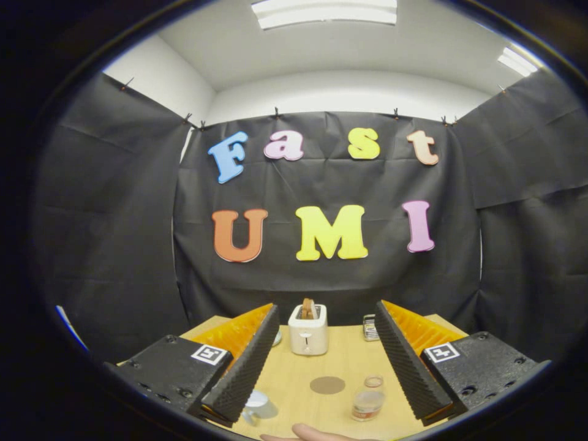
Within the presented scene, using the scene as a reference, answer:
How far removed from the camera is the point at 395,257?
85.1 cm

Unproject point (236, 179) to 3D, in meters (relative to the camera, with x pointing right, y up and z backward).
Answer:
(-0.347, 0.274, -1.133)

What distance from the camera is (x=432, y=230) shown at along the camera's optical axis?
0.84 m

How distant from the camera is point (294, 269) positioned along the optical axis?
0.94 m

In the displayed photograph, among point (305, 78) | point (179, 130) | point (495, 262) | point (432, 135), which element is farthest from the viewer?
point (305, 78)

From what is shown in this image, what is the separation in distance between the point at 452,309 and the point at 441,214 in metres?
0.62

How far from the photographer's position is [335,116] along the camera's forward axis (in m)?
1.12

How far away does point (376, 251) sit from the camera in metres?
0.88

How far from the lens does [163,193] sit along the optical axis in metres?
1.03

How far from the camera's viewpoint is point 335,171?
1.03 metres

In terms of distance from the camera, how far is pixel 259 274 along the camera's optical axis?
0.96 meters

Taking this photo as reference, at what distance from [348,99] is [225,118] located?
0.98 m

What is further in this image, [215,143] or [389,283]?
[215,143]

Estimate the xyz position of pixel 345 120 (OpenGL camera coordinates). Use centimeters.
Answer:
(30.0, 74.5, -111.2)

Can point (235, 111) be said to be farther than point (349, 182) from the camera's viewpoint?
Yes

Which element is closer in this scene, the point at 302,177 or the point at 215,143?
the point at 302,177

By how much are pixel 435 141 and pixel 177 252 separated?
1.80 metres

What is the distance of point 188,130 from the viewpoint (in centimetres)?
122.3

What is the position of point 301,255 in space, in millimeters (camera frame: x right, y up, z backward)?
(31, -190, -948)

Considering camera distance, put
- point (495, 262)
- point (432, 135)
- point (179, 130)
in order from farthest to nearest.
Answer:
1. point (179, 130)
2. point (432, 135)
3. point (495, 262)

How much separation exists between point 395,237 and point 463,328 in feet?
2.69

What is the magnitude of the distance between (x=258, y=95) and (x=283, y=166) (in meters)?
0.98

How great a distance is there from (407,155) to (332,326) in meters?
1.15
